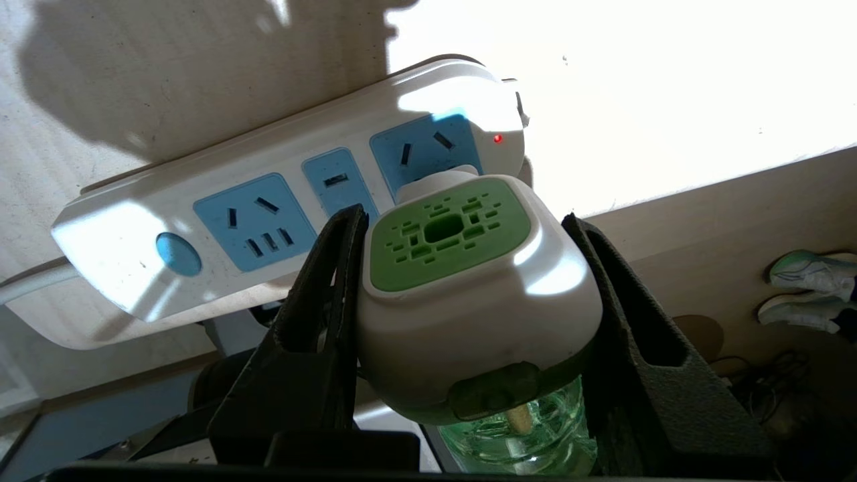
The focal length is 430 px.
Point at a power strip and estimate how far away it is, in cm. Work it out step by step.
Position in the image: (201, 228)
Edges: (80, 273), (517, 108)
Apparent size = sqrt((517 - 80)^2 + (273 - 108)^2) = 467 px
Actual size: about 17.3 cm
Distance = focal length * actual size / apparent size = 430 * 17.3 / 467 = 15.9 cm
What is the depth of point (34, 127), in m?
0.156
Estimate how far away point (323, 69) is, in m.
0.154
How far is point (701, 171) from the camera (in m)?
0.203
